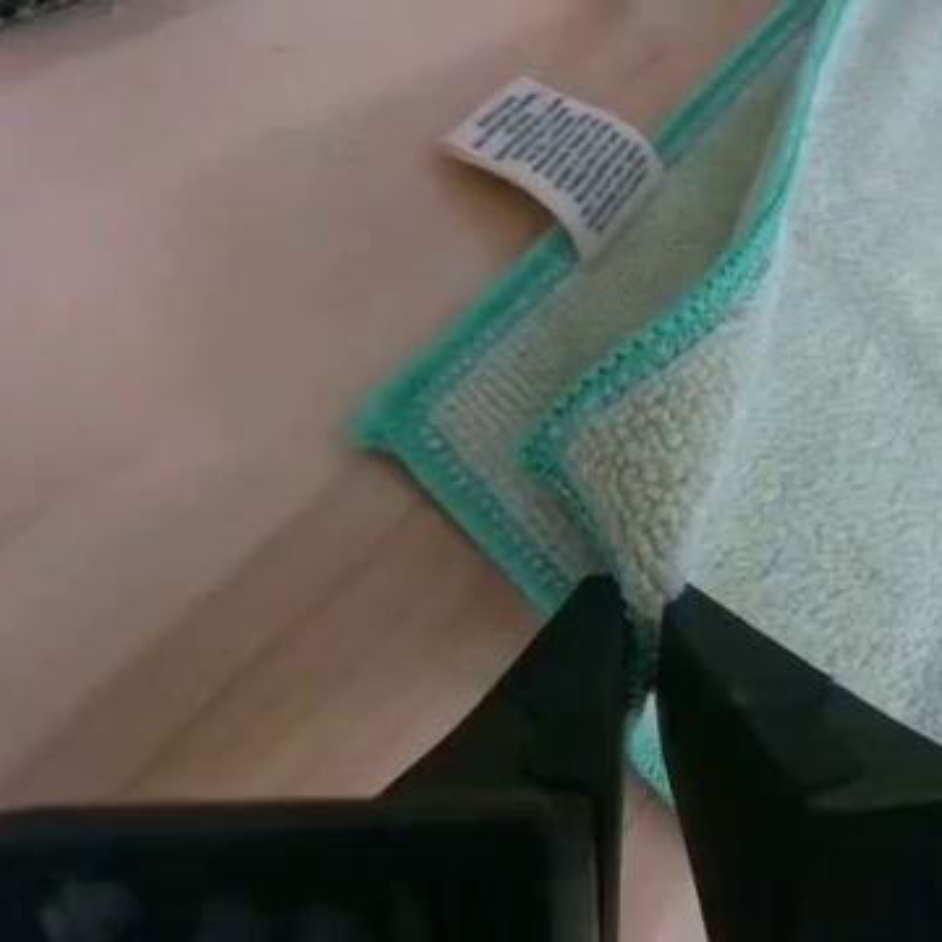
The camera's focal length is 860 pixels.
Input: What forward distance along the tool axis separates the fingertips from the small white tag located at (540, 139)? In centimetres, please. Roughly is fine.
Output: approximately 4 centimetres
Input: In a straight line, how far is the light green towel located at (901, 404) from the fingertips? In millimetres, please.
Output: approximately 75 millimetres
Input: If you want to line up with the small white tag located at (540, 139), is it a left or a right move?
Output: left
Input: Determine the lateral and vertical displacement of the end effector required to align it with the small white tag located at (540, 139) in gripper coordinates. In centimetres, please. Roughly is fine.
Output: left 2 centimetres, up 6 centimetres
